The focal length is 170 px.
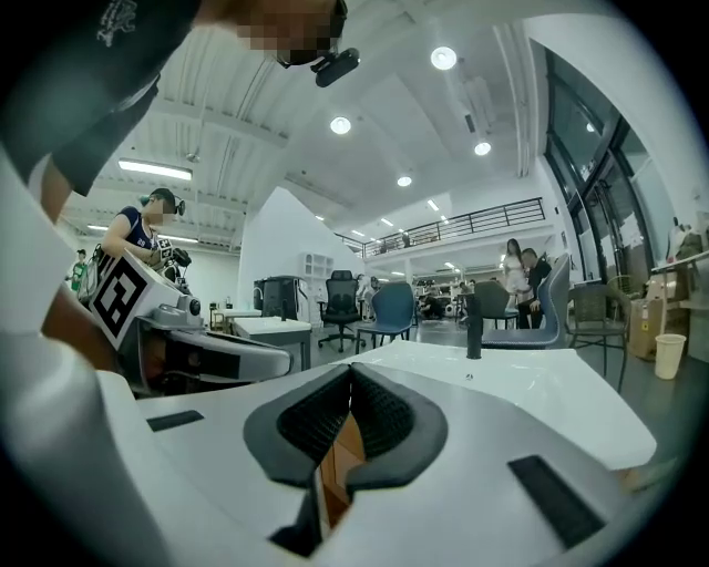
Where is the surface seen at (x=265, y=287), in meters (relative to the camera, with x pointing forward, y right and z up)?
(2.546, -1.412, -0.117)

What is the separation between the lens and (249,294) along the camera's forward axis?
2.654m

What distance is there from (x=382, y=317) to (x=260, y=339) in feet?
3.326

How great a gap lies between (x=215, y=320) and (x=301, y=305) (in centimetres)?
187.9

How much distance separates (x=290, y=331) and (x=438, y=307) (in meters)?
4.565

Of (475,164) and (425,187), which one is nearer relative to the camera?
(475,164)

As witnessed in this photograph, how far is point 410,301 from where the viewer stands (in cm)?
138.8

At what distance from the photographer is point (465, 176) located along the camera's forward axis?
4.221m

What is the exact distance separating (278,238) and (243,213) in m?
0.900

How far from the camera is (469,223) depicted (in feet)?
15.035

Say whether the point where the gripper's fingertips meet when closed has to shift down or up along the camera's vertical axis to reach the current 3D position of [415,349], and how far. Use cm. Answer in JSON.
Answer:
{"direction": "down", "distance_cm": 18.7}

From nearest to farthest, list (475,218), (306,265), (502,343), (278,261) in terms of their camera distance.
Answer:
(502,343) → (278,261) → (306,265) → (475,218)

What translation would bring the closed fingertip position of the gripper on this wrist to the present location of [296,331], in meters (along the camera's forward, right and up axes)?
(0.876, -0.338, -0.266)

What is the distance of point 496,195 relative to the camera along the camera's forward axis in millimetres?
3868

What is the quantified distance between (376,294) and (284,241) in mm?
2563

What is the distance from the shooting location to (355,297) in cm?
242.8

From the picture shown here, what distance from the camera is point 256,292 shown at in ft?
8.542

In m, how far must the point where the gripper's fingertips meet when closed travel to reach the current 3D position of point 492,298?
2.040

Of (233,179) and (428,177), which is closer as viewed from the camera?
(233,179)

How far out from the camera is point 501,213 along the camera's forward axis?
152.95 inches

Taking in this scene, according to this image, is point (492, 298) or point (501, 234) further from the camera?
point (501, 234)

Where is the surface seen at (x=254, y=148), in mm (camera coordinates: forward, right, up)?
(1664, -1276, 1716)

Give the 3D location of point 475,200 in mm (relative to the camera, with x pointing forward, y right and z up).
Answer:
(4331, 3946, 2531)

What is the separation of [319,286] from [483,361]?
384.8 cm

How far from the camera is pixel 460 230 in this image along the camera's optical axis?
4705 mm

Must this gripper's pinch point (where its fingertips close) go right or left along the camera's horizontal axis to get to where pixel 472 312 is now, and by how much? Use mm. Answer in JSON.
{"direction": "right", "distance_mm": 333}

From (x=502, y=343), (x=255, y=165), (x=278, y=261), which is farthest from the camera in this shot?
(x=278, y=261)
